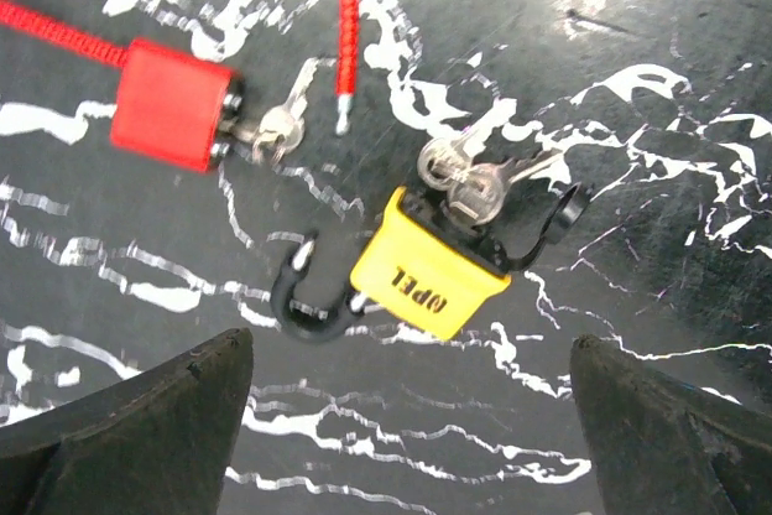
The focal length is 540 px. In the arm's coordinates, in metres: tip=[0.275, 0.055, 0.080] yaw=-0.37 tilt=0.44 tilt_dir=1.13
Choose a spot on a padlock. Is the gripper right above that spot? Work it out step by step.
Padlock: pixel (178, 89)
Spot straight below the gripper: (407, 282)
Gap right in the picture: about -0.070 m
Gap up in the picture: about 0.062 m
Picture right, in the arm's axes = (cos(yaw), sin(yaw)) = (cos(-0.37), sin(-0.37)) = (0.932, -0.362)
Picture up, in the arm's axes = (-sin(yaw), cos(yaw)) = (0.362, 0.932)
Move = gap right * picture right + gap up * picture up = -0.070 * (0.932, -0.362) + 0.062 * (0.362, 0.932) = (-0.043, 0.083) m
New position = tip + move = (0.275, 0.055) + (-0.043, 0.083) = (0.232, 0.138) m
Distance to move = sqrt((-0.043)^2 + 0.083^2) = 0.093 m
Lined up (within 0.02 m)? 0.093 >= 0.02, so no
